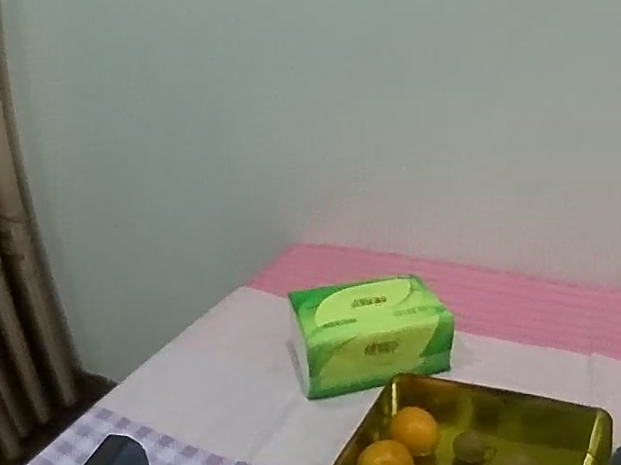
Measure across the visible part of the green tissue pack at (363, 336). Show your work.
Physical size ≈ 13.8 cm
Edge pixels: (298, 347), (454, 321)
Size in pixels = √((454 − 298)² + (347 − 321)²) = 158 px
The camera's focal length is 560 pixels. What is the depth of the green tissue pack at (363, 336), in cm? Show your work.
Depth = focal length × physical size / size in pixels = 560 × 13.8 / 158 = 48.9 cm
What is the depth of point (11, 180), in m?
0.959
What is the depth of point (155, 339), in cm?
102.7
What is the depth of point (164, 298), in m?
0.965
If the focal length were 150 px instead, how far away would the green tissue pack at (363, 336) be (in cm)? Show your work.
Depth = focal length × physical size / size in pixels = 150 × 13.8 / 158 = 13.1 cm
